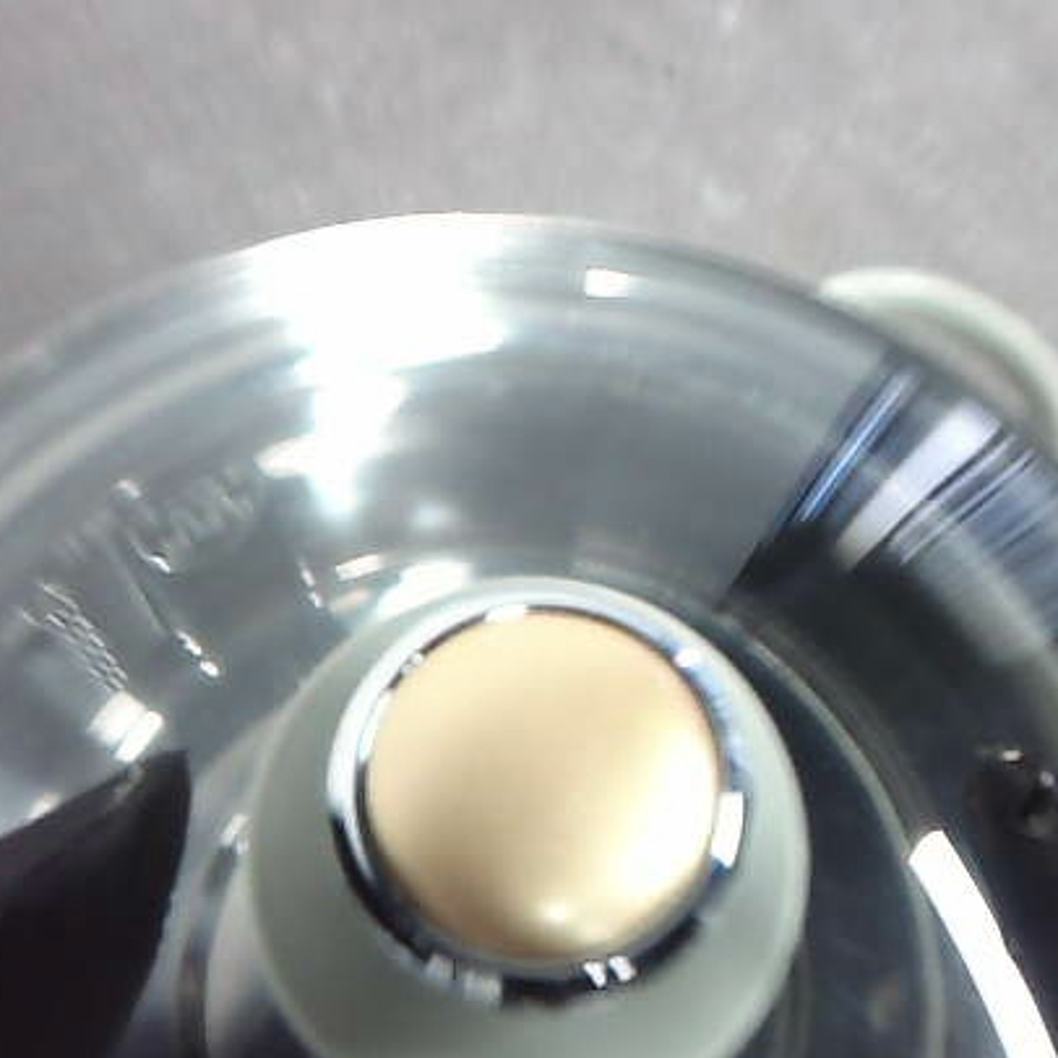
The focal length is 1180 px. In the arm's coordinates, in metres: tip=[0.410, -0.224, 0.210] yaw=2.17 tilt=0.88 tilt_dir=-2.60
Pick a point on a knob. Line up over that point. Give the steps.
Knob: at (540, 829)
Where the gripper would land: (584, 782)
Error right in the image ≈ -0.005 m
Error up in the image ≈ -0.006 m
Image right, in the arm's axes = (cos(yaw), sin(yaw)) = (cos(2.17), sin(2.17)) = (-0.564, 0.826)
Image up, in the arm's axes = (-sin(yaw), cos(yaw)) = (-0.826, -0.564)
Move = error right × image right + error up × image up = -0.005 × (-0.564, 0.826) + (-0.006) × (-0.826, -0.564) = (0.008, -0.001) m
Target = tip + move = (0.410, -0.224) + (0.008, -0.001) = (0.418, -0.225) m
Distance to move = √(0.008² + (-0.001)²) = 0.008 m
Lined up to begin with (within 0.02 m)? 0.008 < 0.02, so yes
